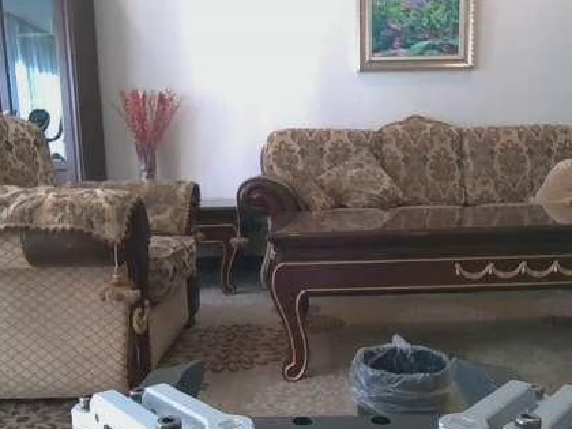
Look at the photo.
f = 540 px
Can you tell if point <4, 127> is closer to the camera than point <454, 286>? Answer yes or no.
Answer:
no
what depth is point <454, 93> at
I need it in feet.
Answer:
12.3 ft
Does point <282, 354> fall at a range of less than 15 ft from the camera? Answer yes or no.
Answer:
yes
Can you tell how far point <18, 140> is from the camera? I need it in feet.
Answer:
7.2 ft
camera to point <147, 349> distance pls
I need it in feet.
Answer:
5.6 ft
Estimate depth: point <221, 4>. I need it in feet.
Answer:
12.3 ft
